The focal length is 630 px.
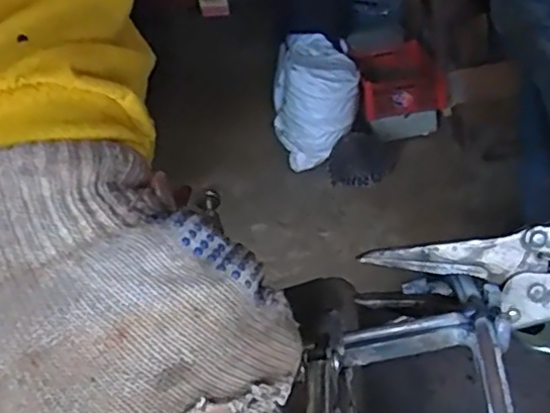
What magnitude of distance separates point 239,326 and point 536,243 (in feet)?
0.494

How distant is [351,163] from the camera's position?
7.450ft

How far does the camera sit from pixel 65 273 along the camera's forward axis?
202 millimetres

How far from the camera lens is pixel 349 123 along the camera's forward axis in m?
2.442

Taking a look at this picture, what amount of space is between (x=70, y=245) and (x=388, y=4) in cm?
281.9

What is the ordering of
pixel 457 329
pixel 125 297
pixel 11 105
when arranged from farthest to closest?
1. pixel 457 329
2. pixel 11 105
3. pixel 125 297

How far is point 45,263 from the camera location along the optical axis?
203mm

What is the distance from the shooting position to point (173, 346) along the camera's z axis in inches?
7.66

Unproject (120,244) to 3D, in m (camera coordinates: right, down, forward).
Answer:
(-0.046, 0.012, 0.204)

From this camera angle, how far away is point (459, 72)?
2.494m

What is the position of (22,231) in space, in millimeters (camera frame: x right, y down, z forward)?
(-74, 8, 205)

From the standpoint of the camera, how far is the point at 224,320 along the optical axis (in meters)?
0.200

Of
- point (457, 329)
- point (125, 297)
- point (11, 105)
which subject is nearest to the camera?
point (125, 297)

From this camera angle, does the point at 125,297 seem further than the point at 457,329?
No

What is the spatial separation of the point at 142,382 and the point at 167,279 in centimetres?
3.1

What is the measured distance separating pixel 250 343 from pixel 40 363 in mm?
60

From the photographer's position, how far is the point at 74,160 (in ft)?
0.689

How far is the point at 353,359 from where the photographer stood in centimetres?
26.9

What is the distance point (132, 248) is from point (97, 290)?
1.6cm

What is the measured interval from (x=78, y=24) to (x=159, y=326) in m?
0.119

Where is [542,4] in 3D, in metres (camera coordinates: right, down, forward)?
(0.499, -0.379, 1.127)

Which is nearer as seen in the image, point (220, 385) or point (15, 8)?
point (220, 385)
